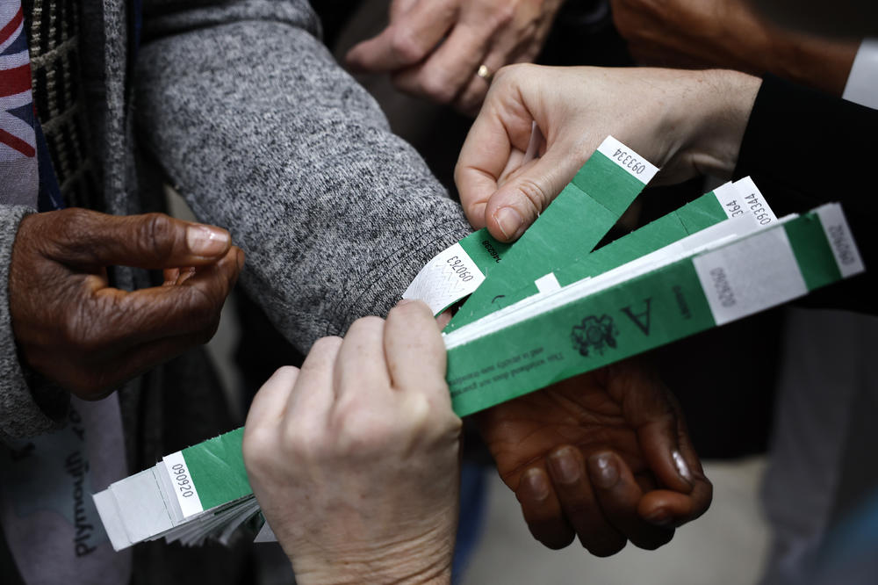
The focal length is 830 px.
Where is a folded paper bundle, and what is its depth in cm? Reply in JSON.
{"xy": [542, 316], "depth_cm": 26.5}
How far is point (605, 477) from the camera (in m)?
0.293
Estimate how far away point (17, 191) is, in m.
0.311
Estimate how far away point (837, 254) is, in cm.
24.8
